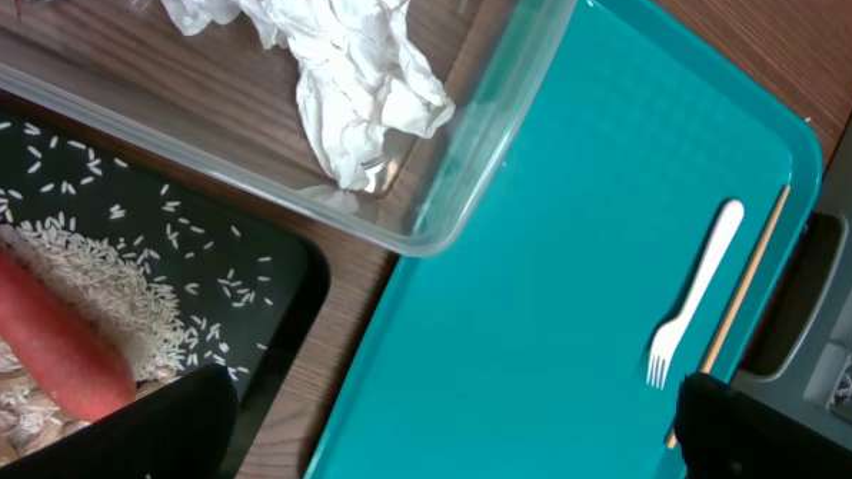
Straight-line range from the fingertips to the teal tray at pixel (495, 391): 25.1 cm.
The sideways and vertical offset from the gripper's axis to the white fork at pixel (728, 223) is 21.4 cm to the right and 8.7 cm down.
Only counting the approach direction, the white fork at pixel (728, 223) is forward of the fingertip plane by 25.8 cm.
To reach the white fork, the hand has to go right.
